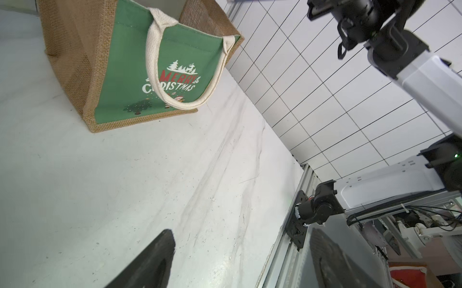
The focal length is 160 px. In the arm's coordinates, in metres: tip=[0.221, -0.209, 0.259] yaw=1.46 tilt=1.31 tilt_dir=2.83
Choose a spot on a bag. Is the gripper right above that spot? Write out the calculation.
Bag: pixel (138, 66)
Going straight down, the gripper lands at: (138, 281)
Offset right in the image ~ -0.123 m
Offset up in the image ~ 0.211 m
Image right, in the arm's axes = (cos(yaw), sin(yaw)) = (cos(1.46), sin(1.46)) = (0.111, 0.994)
Image up, in the arm's axes = (-sin(yaw), cos(yaw)) = (-0.994, 0.111)
Move = offset right * image right + offset up * image up = -0.123 * (0.111, 0.994) + 0.211 * (-0.994, 0.111) = (-0.223, -0.099) m
Target = tip + move = (0.221, -0.209) + (-0.223, -0.099) = (-0.002, -0.308) m
Distance to move = sqrt((-0.223)**2 + (-0.099)**2) = 0.244 m
Lined up (within 0.02 m)? 0.244 >= 0.02, so no
